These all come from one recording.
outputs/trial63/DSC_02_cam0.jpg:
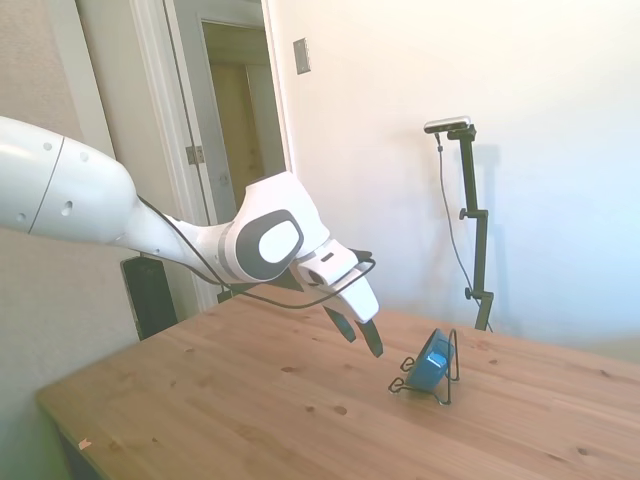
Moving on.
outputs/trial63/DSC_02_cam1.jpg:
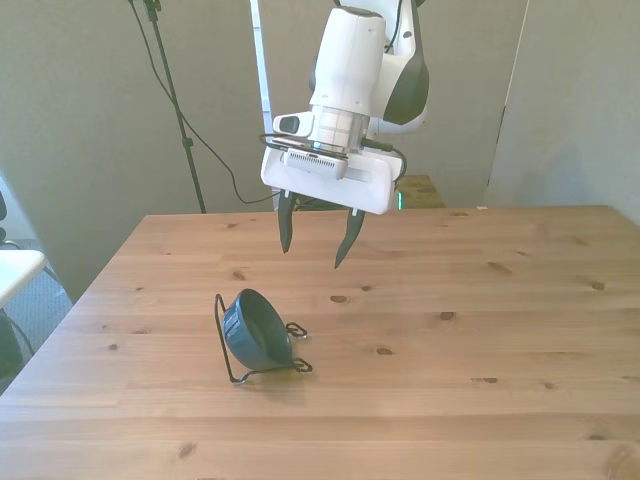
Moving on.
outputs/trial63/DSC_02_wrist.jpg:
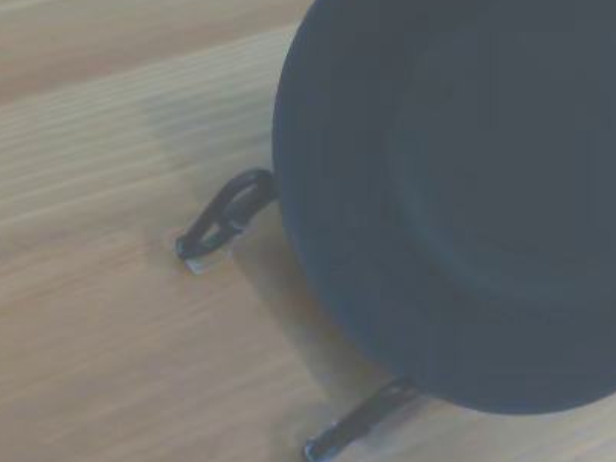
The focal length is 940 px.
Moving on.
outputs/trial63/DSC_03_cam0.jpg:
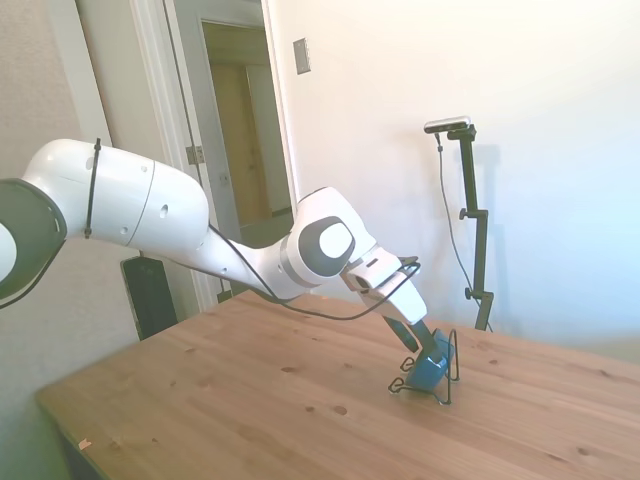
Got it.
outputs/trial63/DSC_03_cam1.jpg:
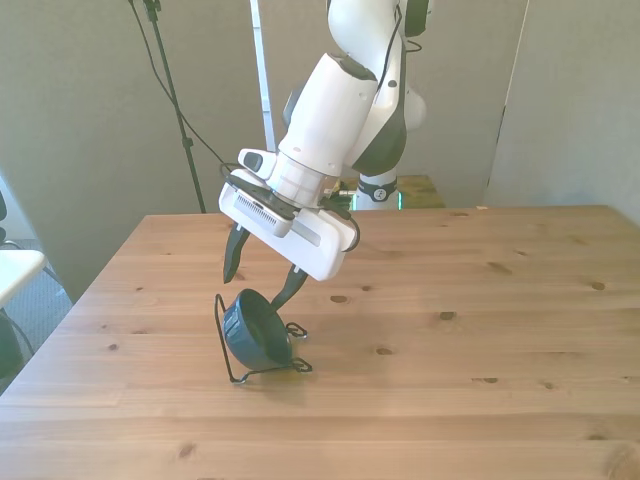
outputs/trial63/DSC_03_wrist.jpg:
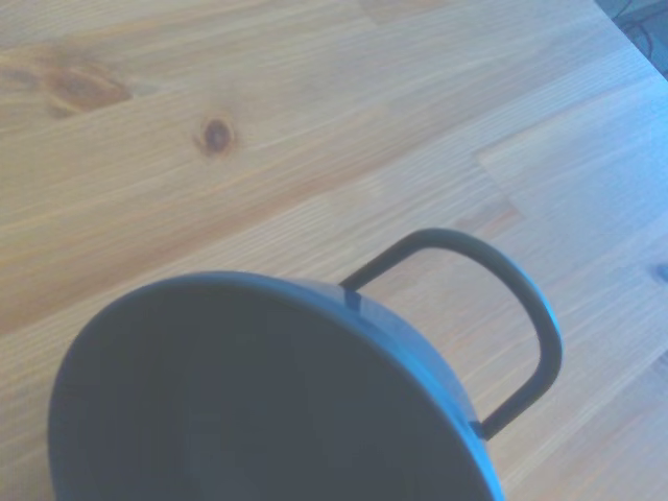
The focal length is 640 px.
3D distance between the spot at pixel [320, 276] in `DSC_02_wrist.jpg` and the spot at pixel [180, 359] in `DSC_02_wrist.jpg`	2 in.
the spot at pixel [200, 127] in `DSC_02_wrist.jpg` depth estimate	12 in.
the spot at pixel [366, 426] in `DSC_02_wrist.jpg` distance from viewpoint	11 in.
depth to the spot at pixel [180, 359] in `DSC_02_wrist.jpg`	11 in.
